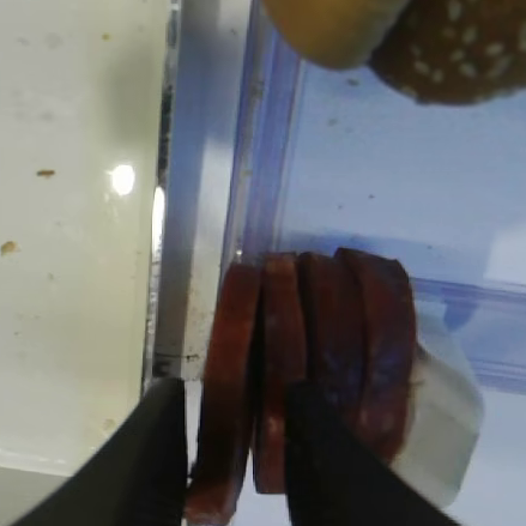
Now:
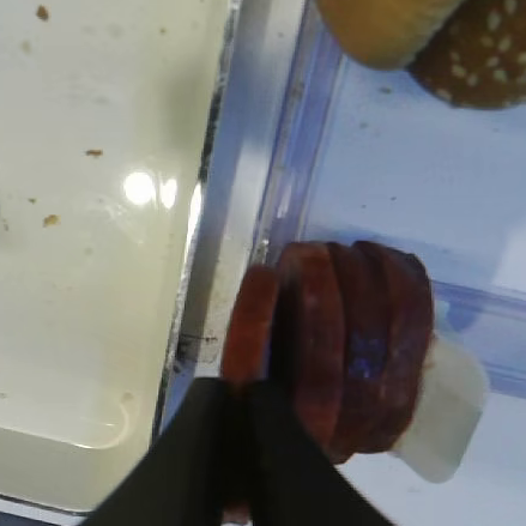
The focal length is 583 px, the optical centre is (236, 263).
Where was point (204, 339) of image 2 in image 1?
[185, 357]
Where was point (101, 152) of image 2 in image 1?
[53, 172]
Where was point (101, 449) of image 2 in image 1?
hidden
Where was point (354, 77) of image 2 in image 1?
[317, 70]
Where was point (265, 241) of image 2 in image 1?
[238, 251]
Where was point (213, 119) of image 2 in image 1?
[165, 130]
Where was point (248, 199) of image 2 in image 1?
[216, 209]
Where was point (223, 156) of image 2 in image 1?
[185, 165]
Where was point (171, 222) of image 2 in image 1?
[137, 239]
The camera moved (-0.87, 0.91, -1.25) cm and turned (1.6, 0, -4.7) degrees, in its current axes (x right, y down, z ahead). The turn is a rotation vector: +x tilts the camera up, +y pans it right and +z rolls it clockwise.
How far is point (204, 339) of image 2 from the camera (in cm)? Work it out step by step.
Match in image 1: (185, 357)
Lens distortion: small
Without the rotation = (185, 357) rotated by (-1.6, 0, 4.7) degrees = (177, 369)
Parallax in y = 369 − 339 = 30 px
Pixels from centre = 369 − 263 = 106 px
Depth = (focal length × move down − pixels from centre × move ahead) ÷ parallax = (583 × 0.91 − 106 × (-1.25)) ÷ 30 = (530.53 − (-132.5)) ÷ 30 = 663.03 ÷ 30 = 22.1 cm
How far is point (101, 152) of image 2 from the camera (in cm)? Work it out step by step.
Match in image 1: (53, 172)
Lens distortion: small
Without the rotation = (53, 172) rotated by (-1.6, 0, 4.7) degrees = (61, 174)
Parallax in x = 61 − 101 = -40 px
Pixels from centre = 61 − 236 = -175 px
Depth = (focal length × move right − pixels from centre × move ahead) ÷ parallax = (583 × (-0.87) − (-175) × (-1.25)) ÷ (-40) = (-507.21 − 218.75) ÷ (-40) = -725.96 ÷ (-40) = 18.1 cm
